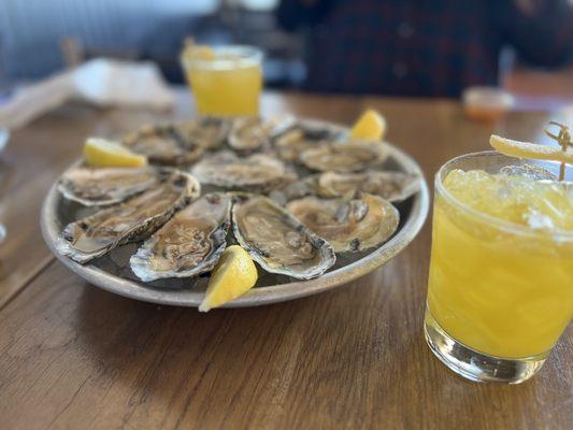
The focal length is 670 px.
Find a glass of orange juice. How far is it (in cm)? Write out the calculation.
Location: (224, 79)
Opposite edges: (182, 54), (258, 98)
Size in pixels = √((258 − 182)² + (98 − 54)²) = 88 px
True size ≈ 10.3 cm
Depth = focal length × true size / size in pixels = 670 × 10.3 / 88 = 78.4 cm
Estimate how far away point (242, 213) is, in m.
0.556
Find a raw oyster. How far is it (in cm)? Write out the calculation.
Location: (128, 218)
Opposite edges: (60, 253), (197, 182)
Size in pixels = √((197 − 60)² + (253 − 182)²) = 154 px
True size ≈ 12.3 cm
Depth = focal length × true size / size in pixels = 670 × 12.3 / 154 = 53.5 cm
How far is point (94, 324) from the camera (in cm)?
48.7
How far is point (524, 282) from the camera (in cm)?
41.1
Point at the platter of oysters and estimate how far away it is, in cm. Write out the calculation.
Location: (241, 203)
Opposite edges: (41, 223), (428, 197)
Size in pixels = √((428 − 41)² + (223 − 197)²) = 388 px
True size ≈ 32.1 cm
Depth = focal length × true size / size in pixels = 670 × 32.1 / 388 = 55.4 cm
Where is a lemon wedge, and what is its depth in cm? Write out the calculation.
Location: (229, 277)
Opposite edges: (205, 311), (247, 253)
Size in pixels = √((247 − 205)² + (311 − 253)²) = 72 px
True size ≈ 4.7 cm
Depth = focal length × true size / size in pixels = 670 × 4.7 / 72 = 43.7 cm
